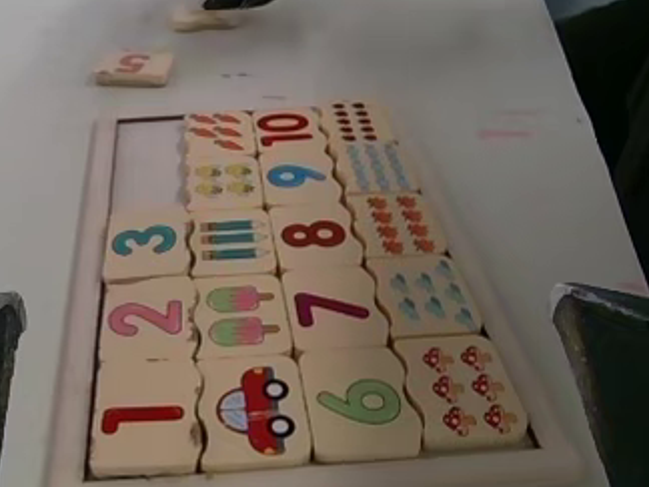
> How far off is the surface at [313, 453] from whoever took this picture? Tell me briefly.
About 20.3 centimeters from the camera.
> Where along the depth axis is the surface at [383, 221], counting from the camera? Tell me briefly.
Roughly 27.9 centimeters from the viewpoint.
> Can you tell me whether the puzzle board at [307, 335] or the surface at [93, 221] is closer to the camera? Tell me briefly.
the puzzle board at [307, 335]
